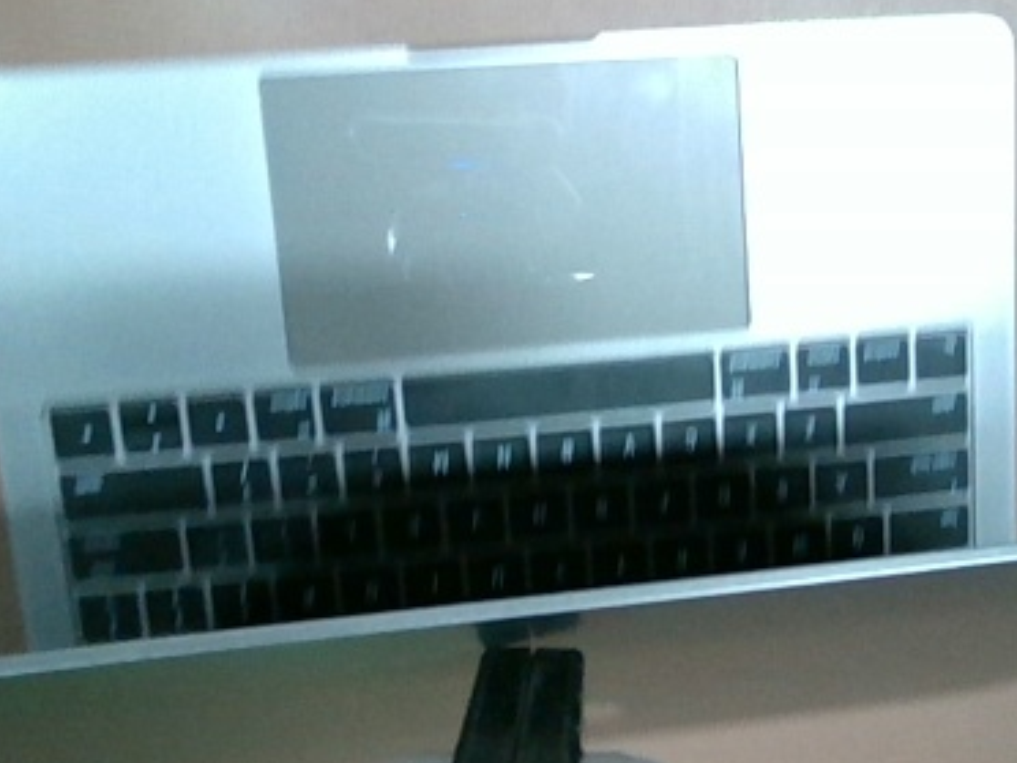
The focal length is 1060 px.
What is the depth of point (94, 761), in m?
0.316
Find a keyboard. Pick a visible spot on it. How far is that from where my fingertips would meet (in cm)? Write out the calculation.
Where the fingertips would meet: at (532, 713), depth ≈ 16.4 cm
Keyboard: at (236, 507), depth ≈ 30.6 cm
Ahead = object depth - fingertip depth = 30.6 - 16.4 = 14.2 cm
Right of the fingertips ≈ -9.5 cm
Down from the fingertips ≈ -0.6 cm
Straight-line distance = √(ahead² + right² + down²) = √(14.2² + (-9.5)² + (-0.6)²) = 17.1 cm
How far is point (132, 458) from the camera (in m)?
0.301
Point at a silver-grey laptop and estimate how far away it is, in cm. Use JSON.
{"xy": [367, 340], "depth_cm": 30.4}
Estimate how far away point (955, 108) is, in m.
0.316
